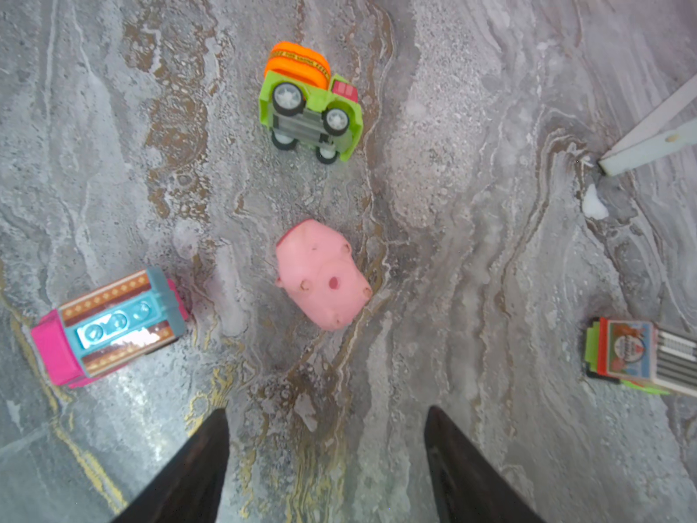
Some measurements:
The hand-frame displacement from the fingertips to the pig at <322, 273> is 0.1 cm left, 3.1 cm up and 3.9 cm forward.
